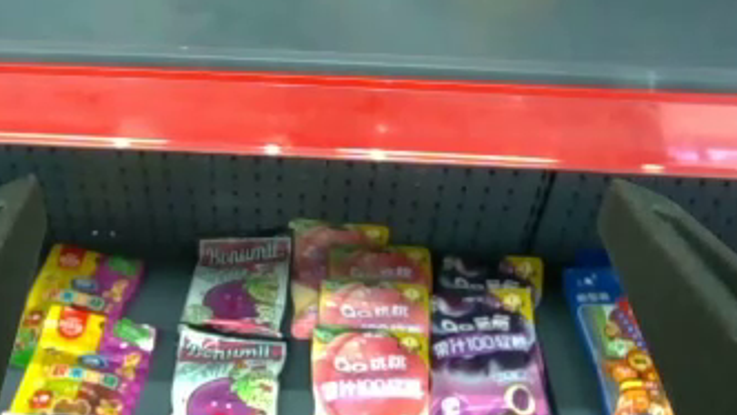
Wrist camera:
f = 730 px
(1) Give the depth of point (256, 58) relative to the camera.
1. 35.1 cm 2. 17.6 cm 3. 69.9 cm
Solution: 1
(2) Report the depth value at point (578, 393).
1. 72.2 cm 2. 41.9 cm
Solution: 1
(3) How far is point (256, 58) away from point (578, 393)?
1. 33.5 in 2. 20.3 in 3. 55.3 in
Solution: 2
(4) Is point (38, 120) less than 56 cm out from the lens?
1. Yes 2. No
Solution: 1
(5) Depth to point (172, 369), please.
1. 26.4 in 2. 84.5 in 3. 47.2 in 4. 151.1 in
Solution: 1
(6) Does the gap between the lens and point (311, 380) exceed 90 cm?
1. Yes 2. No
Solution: 2
